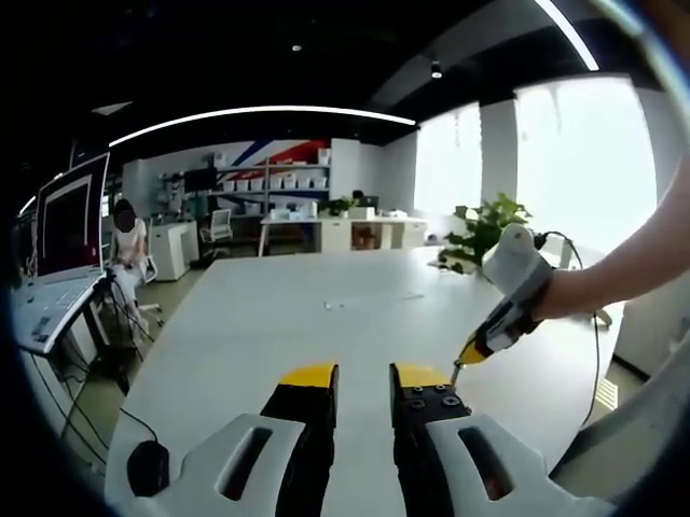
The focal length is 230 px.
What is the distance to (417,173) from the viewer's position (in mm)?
4333

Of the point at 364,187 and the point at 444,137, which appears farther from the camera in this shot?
the point at 364,187

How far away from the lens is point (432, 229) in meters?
4.005

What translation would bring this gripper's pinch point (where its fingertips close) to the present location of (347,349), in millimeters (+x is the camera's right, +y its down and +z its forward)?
(-22, 116, 293)

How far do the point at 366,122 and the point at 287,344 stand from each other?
5569 mm

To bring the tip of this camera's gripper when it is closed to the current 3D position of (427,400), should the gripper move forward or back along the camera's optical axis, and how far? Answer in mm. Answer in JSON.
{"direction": "back", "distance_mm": 50}

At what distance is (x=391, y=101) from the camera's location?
3.326m

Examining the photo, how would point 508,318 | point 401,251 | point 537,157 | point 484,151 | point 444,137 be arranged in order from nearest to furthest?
1. point 508,318
2. point 401,251
3. point 537,157
4. point 484,151
5. point 444,137

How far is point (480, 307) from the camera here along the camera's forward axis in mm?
593

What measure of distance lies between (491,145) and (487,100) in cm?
68.4

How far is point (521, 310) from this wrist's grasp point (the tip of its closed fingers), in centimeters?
19.7

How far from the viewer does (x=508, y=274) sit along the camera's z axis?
0.205 m

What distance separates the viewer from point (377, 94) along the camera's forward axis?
3027mm

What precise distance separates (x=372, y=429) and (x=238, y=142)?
625.6 cm

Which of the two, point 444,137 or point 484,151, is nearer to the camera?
point 484,151

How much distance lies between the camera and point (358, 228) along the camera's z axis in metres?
4.206

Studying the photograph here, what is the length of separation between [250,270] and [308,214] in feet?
8.740

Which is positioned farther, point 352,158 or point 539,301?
point 352,158

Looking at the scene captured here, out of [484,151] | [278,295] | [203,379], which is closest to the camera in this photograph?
[203,379]

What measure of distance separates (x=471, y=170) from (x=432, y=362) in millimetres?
3314

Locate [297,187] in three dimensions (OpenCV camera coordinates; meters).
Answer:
(-1.564, -1.847, 5.289)

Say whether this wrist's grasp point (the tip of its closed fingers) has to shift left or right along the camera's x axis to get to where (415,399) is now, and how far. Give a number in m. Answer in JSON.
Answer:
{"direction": "right", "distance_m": 0.024}

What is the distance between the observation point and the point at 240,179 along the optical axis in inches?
191.07

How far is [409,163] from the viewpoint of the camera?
4597 mm

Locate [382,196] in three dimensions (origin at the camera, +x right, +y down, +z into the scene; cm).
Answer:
(59.4, -180.1, 603.2)

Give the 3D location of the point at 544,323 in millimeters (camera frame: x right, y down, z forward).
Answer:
(521, 172, 472)

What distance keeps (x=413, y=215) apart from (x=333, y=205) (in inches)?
72.29
